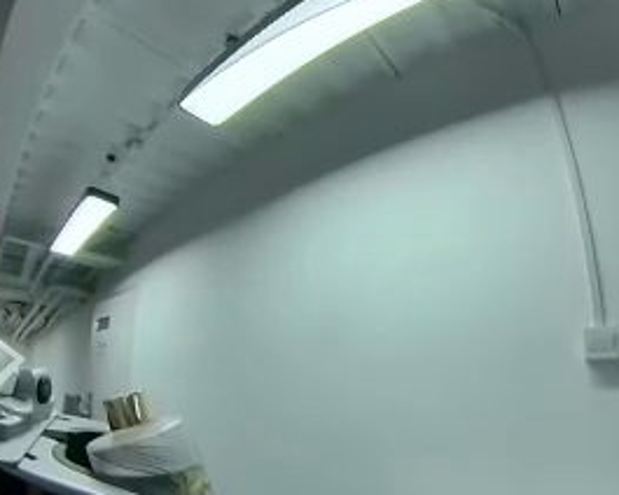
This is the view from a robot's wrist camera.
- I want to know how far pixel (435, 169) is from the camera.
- 1.21 m
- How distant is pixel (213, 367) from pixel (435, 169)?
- 1.37 m
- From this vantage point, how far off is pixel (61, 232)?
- 2.25 m
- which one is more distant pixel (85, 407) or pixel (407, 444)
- Pixel (85, 407)
